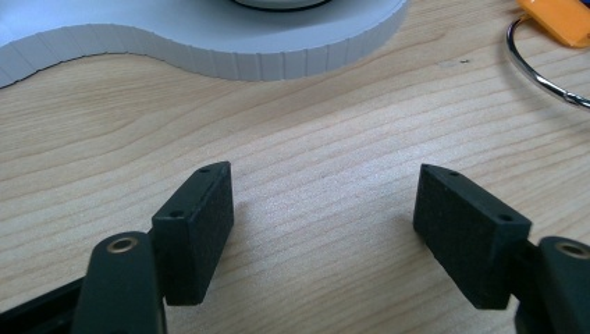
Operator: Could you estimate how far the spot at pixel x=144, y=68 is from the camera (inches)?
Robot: roughly 5.6 in
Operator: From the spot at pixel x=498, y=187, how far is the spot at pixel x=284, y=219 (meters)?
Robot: roughly 0.082 m
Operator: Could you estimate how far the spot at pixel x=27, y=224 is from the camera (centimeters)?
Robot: roughly 10.5 cm
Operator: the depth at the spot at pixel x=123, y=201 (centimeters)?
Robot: roughly 11.0 cm
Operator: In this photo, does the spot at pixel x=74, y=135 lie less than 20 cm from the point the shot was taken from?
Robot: yes
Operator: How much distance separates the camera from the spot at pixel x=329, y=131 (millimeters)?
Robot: roughly 126 mm
